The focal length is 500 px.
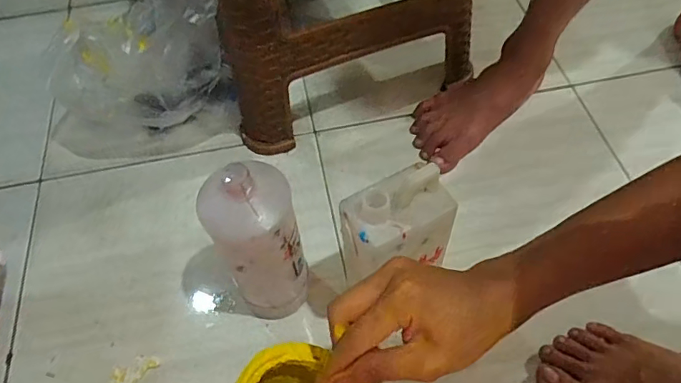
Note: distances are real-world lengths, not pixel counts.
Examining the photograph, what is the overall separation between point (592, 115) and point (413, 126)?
259mm

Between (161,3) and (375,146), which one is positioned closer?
(161,3)

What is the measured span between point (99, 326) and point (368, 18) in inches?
19.42

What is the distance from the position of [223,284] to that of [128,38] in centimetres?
32.6

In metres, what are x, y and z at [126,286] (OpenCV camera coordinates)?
(-0.264, 0.118, 0.619)

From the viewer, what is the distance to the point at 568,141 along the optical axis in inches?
27.55

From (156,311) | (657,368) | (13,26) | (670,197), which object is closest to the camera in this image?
(670,197)

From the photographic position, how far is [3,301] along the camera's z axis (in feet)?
2.01

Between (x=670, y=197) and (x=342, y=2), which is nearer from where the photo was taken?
(x=670, y=197)

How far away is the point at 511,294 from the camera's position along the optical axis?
13.57 inches

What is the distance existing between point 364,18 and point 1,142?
0.57 metres

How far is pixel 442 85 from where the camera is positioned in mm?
741

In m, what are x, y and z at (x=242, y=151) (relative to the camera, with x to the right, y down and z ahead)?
(-0.140, -0.057, 0.716)

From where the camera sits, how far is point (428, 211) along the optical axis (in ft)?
1.43

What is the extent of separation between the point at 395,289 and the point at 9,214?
609mm

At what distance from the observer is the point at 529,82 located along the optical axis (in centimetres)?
69.6

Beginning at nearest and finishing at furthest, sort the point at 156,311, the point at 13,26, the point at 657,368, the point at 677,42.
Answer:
the point at 657,368, the point at 156,311, the point at 677,42, the point at 13,26

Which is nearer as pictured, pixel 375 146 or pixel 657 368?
pixel 657 368

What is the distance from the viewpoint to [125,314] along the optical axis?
59.7cm

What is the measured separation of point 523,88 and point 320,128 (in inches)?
11.48

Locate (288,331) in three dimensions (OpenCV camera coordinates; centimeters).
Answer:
(-6.0, 16.2, 57.8)

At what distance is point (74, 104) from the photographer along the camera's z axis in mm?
653

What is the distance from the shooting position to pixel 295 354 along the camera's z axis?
0.37 metres
